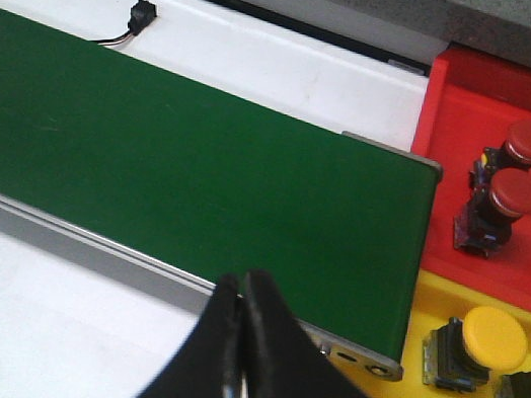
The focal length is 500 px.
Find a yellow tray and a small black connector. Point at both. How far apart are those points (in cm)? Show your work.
Yellow tray: at (442, 299), depth ≈ 36.6 cm
Small black connector: at (143, 12), depth ≈ 51.4 cm
Difference in the image plane ≈ 35.7 cm
Depth difference = 51.4 − 36.6 = 14.8 cm
Straight-line distance = √(difference in the image plane² + depth difference²) = √(35.7² + 14.8²) = 38.6 cm
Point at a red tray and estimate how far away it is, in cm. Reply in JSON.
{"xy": [478, 93], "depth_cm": 50.6}
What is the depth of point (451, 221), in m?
0.426
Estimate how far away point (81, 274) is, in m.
0.374
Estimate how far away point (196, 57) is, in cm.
50.4
